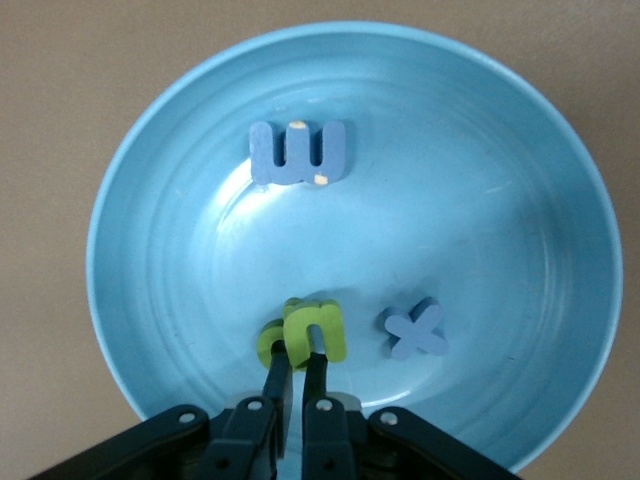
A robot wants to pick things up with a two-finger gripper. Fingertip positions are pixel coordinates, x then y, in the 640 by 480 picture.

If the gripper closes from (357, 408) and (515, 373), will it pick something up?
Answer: No

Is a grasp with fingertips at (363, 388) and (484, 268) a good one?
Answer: Yes

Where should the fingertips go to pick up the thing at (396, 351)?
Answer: [[361, 336], [470, 320]]

